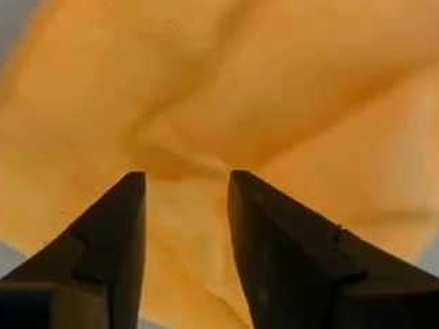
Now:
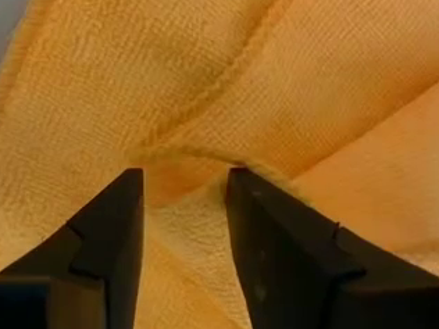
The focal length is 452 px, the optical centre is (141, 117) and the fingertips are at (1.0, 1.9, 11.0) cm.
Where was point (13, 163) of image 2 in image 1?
[19, 132]
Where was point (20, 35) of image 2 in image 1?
[32, 24]
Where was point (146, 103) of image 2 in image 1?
[138, 87]
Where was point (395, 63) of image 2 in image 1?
[358, 70]
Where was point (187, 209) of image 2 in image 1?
[173, 182]
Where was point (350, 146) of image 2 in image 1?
[315, 139]
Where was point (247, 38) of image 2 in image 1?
[228, 36]
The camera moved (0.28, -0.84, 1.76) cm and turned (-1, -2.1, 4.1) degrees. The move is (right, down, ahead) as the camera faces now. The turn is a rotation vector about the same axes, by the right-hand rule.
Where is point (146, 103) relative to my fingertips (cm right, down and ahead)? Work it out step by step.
In image 1: (138, 87)
Lens distortion: small
With the camera's turn undone = (138, 87) rotated by (1, 2.1, -4.1) degrees = (152, 79)
Shift in y = 79 - 103 = -24 px
Pixels from centre = 79 - 117 = -38 px
Depth = (focal length * move down - pixels from centre * move ahead) / shift = (452 * (-0.84) - (-38) * 1.76) / (-24) = (-379.68 - (-66.88)) / (-24) = -312.8 / (-24) = 13.0 cm
Right of the camera = (x - centre x) * depth / focal length = (146 - 141) * 13.0 / 452 = 0.1 cm
Down from the camera = (y - centre y) * depth / focal length = (103 - 117) * 13.0 / 452 = -0.4 cm
From the fingertips = (right, down, depth) - fingertips = (0.1, -0.4, 13.0) - (1.0, 1.9, 11.0) = (-0.9, -2.3, 2.0) cm
Between the fingers? no
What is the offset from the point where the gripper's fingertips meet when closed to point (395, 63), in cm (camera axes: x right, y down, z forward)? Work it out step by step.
In image 1: (358, 70)
Lens distortion: small
With the camera's turn undone = (358, 70) rotated by (1, 2.1, -4.1) degrees = (375, 45)
Shift in x = 375 - 395 = -20 px
Pixels from centre = 375 - 141 = 234 px
Depth = (focal length * move right - pixels from centre * move ahead) / shift = (452 * 0.28 - 234 * 1.76) / (-20) = (126.56 - 411.84) / (-20) = -285.28 / (-20) = 14.3 cm
Right of the camera = (x - centre x) * depth / focal length = (395 - 141) * 14.3 / 452 = 8.0 cm
Down from the camera = (y - centre y) * depth / focal length = (63 - 117) * 14.3 / 452 = -1.7 cm
From the fingertips = (right, down, depth) - fingertips = (8.0, -1.7, 14.3) - (1.0, 1.9, 11.0) = (7.0, -3.6, 3.3) cm
Between the fingers? no
